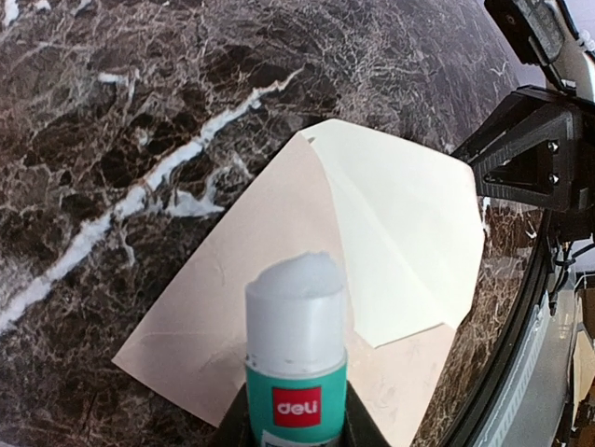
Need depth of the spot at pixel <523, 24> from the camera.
roughly 5.0 in
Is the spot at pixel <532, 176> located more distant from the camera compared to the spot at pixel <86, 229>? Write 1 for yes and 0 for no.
1
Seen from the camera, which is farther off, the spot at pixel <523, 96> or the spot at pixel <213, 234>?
the spot at pixel <523, 96>
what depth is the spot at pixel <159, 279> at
roughly 3.7 in
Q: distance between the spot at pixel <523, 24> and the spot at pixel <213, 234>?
roughly 7.8 in
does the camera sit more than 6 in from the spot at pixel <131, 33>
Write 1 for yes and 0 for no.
0
